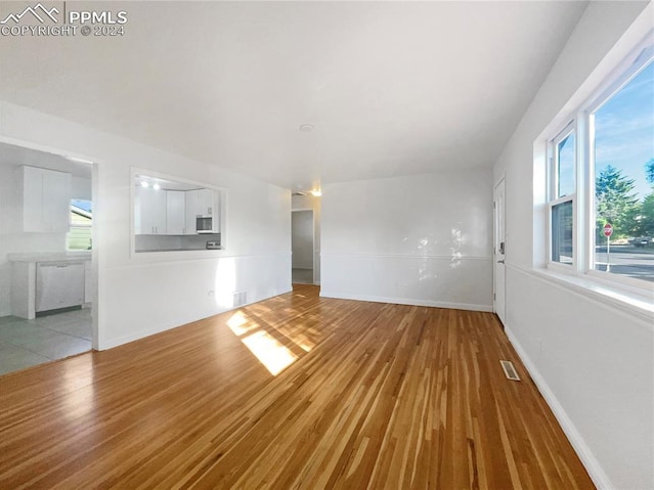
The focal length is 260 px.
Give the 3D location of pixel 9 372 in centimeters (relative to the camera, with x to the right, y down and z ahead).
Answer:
(-300, 121, 247)

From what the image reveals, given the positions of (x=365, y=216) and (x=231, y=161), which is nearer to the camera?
(x=231, y=161)

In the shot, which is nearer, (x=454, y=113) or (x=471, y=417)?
(x=471, y=417)

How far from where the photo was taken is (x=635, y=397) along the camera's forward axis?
1084 mm

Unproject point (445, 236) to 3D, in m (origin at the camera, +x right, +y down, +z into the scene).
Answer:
(2.26, -0.15, 4.97)

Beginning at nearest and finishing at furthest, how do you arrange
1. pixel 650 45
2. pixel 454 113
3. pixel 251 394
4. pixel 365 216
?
pixel 650 45 → pixel 251 394 → pixel 454 113 → pixel 365 216

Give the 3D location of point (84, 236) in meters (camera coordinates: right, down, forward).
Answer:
(-4.90, -0.16, 5.29)

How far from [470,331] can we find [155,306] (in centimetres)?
436

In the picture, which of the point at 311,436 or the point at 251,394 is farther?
the point at 251,394

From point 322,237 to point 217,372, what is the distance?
13.1ft

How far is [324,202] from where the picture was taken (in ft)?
19.9

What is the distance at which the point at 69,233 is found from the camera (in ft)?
16.5

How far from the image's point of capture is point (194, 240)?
6200 mm

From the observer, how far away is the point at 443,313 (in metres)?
4.57

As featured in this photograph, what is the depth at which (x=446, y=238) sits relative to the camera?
496cm

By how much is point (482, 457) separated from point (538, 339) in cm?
129

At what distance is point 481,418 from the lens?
1.83 meters

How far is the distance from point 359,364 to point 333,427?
95cm

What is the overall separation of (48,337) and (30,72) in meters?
3.20

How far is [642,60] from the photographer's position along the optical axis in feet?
4.05

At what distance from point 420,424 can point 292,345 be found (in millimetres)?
1737

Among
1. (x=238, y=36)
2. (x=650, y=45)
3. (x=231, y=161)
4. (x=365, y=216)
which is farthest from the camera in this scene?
(x=365, y=216)

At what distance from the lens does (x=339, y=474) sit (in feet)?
4.56
